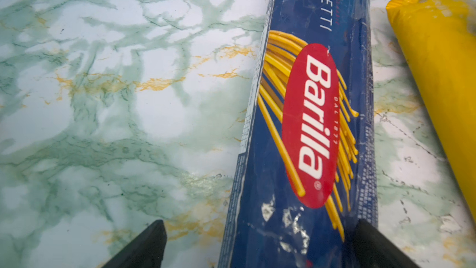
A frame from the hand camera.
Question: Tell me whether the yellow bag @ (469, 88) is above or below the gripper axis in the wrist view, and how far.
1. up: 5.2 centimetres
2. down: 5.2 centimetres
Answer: 1. up: 5.2 centimetres

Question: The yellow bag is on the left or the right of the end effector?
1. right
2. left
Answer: 1. right

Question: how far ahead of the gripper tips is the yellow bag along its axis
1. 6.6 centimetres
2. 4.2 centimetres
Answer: 2. 4.2 centimetres

